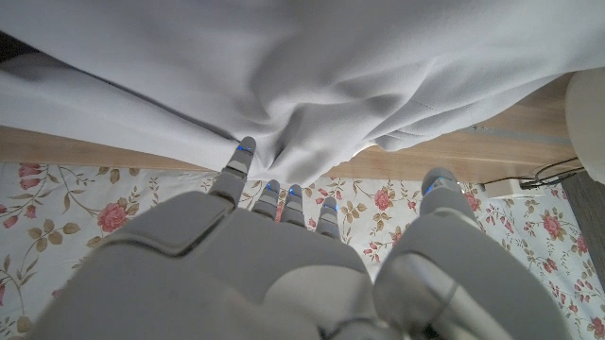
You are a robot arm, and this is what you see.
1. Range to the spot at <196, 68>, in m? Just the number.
0.183
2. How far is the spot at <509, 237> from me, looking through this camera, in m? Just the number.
0.647
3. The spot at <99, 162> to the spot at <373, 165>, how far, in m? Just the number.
0.520
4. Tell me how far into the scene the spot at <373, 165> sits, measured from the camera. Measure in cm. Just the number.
45.6
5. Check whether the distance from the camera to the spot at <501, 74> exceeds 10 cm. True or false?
true
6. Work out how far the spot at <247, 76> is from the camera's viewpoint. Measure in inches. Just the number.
7.6
